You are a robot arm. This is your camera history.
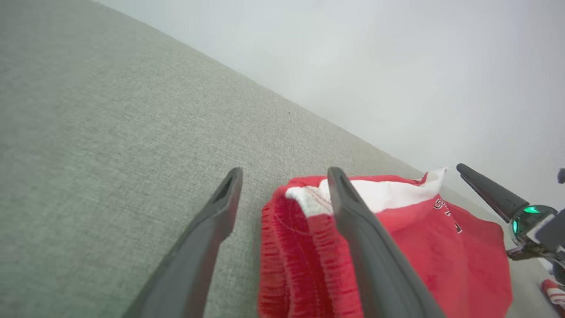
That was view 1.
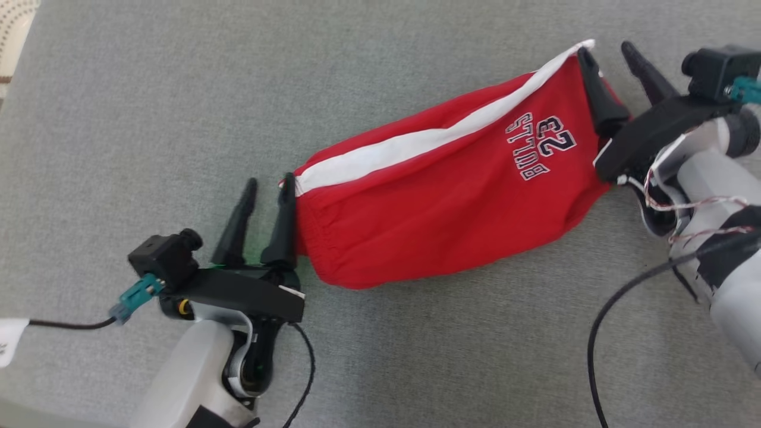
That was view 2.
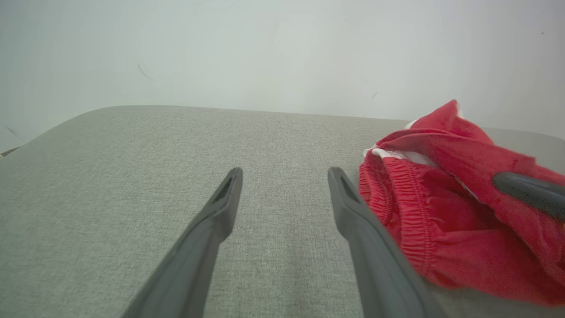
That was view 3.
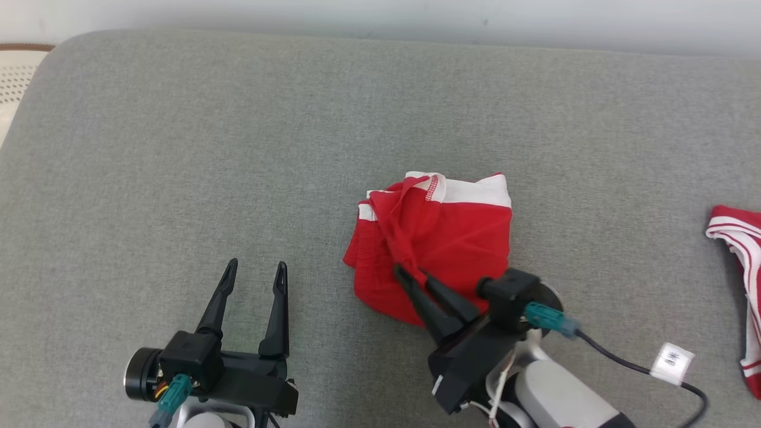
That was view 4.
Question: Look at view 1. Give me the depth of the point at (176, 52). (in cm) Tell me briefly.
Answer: Looks like 24.5 cm.

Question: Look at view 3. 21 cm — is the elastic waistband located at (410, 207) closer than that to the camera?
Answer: yes

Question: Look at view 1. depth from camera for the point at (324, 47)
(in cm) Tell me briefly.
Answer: The point at (324, 47) sits about 41.4 cm away.

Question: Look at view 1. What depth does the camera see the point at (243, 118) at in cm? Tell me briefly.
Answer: I'd say 20.8 cm.

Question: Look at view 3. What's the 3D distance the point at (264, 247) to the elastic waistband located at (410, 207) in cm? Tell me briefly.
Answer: Straight line: 10.7 cm.

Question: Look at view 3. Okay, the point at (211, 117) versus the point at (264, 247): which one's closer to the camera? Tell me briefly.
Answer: Should be the point at (264, 247).

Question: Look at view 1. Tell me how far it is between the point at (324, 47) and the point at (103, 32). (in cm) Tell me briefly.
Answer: My estimate is 34.3 cm.

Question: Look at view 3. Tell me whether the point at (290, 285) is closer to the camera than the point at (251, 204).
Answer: yes

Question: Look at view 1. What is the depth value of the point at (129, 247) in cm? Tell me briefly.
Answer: About 9.6 cm.

